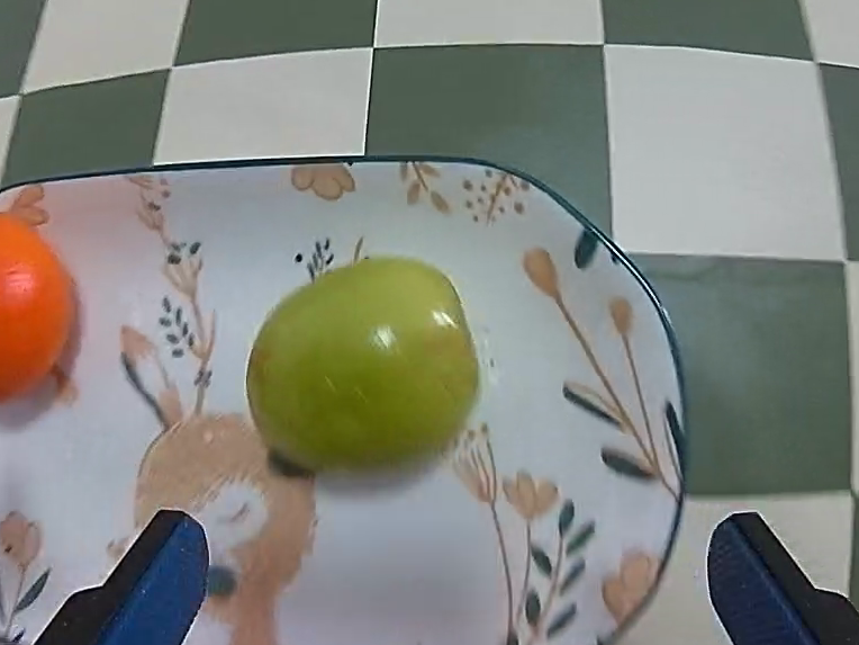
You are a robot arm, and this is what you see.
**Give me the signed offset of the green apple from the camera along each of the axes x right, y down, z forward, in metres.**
(-0.021, 0.009, 0.159)

